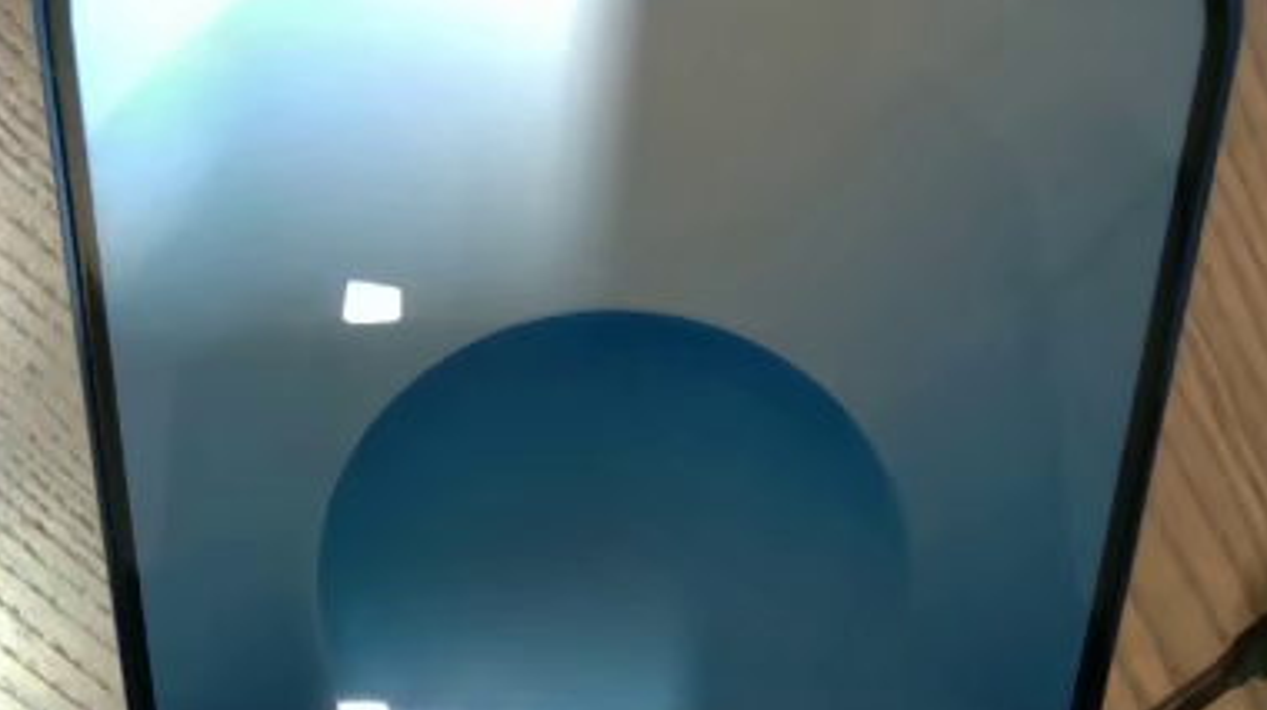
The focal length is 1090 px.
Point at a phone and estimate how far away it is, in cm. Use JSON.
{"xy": [631, 185], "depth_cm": 7.1}
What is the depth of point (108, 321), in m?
0.07
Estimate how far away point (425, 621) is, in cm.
8.2
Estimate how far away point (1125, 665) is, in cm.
29.6
